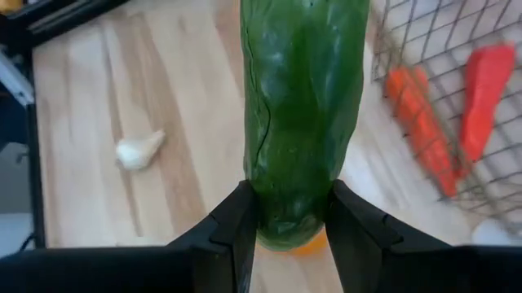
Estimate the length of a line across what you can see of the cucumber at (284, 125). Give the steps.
Physical size ≈ 3.8 cm
Edges: (245, 125), (355, 125)
Apparent size = 355 - 245 = 110 px
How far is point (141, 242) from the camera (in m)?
0.331
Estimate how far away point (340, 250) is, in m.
0.084
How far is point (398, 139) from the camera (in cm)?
29.8
